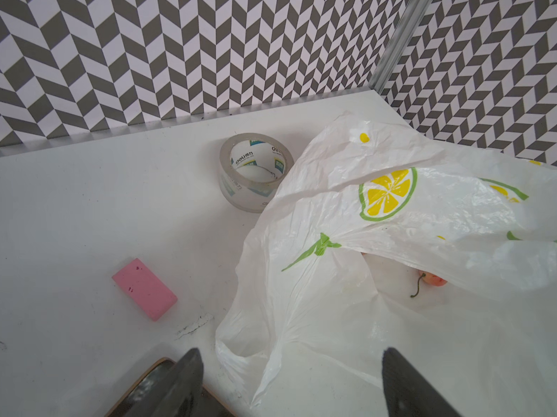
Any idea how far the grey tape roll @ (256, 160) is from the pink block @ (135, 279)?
around 8.9 inches
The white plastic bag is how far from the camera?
around 9.0 inches
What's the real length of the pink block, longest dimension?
around 2.4 inches
